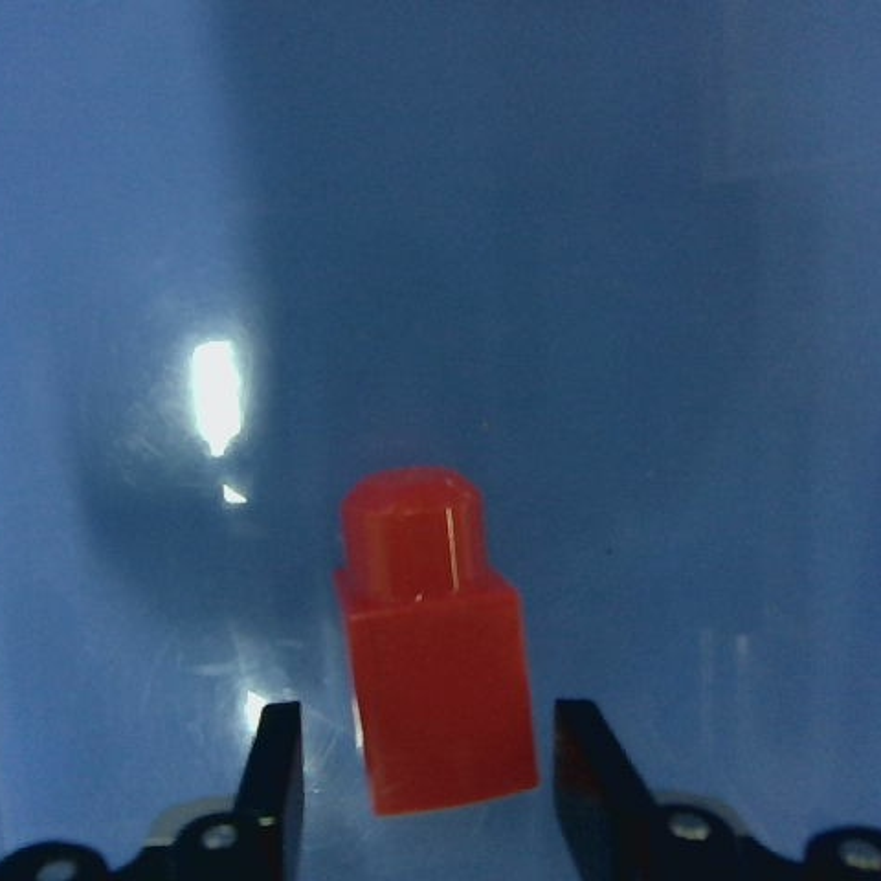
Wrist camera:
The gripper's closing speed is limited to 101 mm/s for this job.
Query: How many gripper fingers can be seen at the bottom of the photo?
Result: There are two gripper fingers in view.
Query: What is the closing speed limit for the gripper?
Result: The gripper's closing speed limit is 101 mm/s.
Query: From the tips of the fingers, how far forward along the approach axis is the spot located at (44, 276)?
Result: 2.1 centimeters
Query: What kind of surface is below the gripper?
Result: A shiny blue surface
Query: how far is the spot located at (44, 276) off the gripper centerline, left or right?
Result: left: 7.6 centimeters
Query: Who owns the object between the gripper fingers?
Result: Can't tell from the photo
